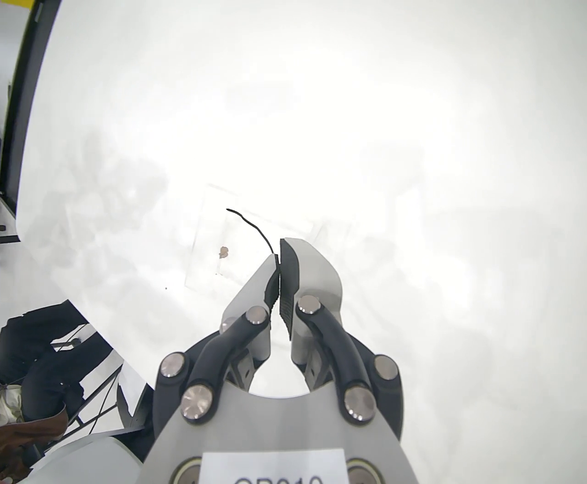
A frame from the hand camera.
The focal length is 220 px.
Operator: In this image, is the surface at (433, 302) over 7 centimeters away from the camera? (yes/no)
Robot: Yes.
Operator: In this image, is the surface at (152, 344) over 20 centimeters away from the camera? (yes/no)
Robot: Yes.
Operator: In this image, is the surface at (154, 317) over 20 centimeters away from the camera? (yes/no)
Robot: Yes.
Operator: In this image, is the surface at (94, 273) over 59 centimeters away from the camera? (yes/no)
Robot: No.
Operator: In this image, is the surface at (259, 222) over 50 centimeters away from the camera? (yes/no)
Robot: No.
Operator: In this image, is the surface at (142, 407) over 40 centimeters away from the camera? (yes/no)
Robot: Yes.
